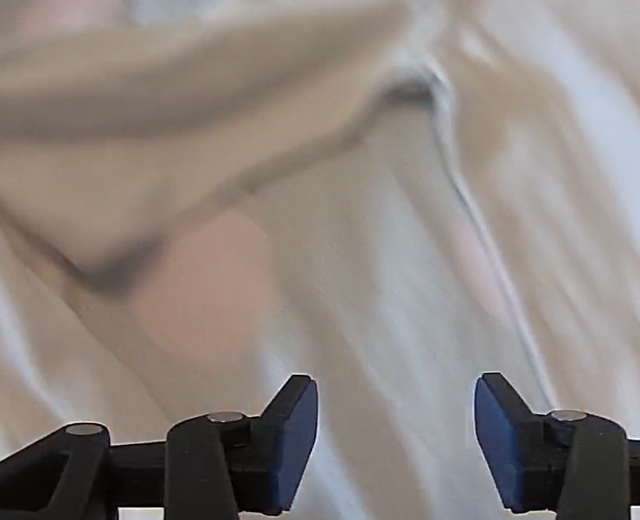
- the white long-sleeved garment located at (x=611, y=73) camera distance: 11.8 in
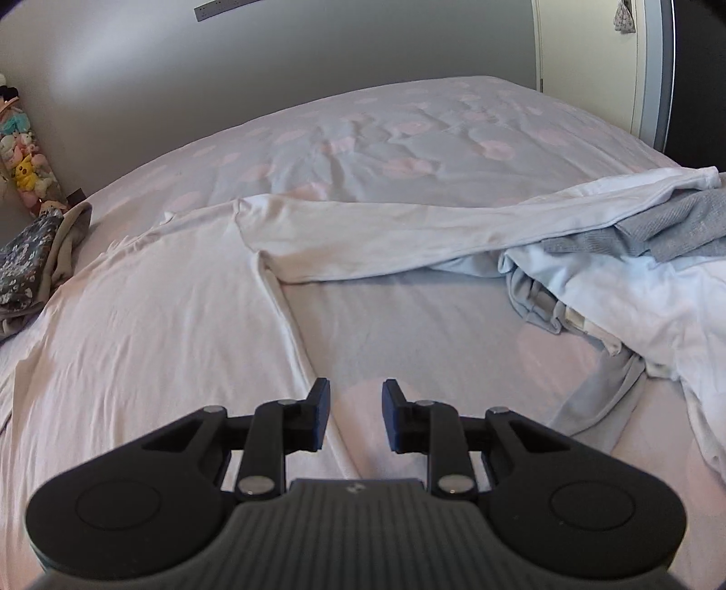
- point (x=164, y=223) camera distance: 18.7 in
